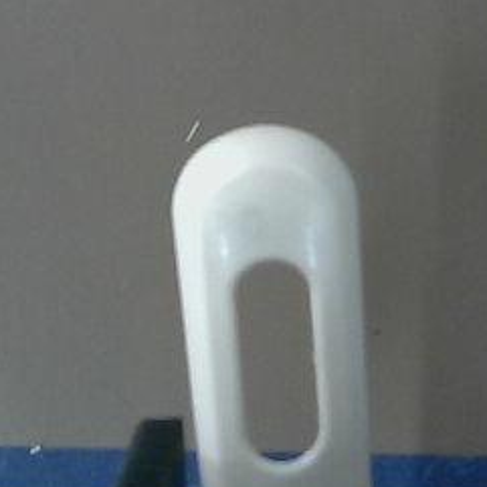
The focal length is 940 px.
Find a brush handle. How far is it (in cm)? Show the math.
Location: (269, 350)
Opposite edges: (191, 373), (363, 365)
Size in pixels = √((363 − 191)² + (373 − 365)²) = 172 px
True size ≈ 3.6 cm
Depth = focal length × true size / size in pixels = 940 × 3.6 / 172 = 19.7 cm
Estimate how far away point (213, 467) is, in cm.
17.6
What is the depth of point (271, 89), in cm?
20.9
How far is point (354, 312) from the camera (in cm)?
19.9
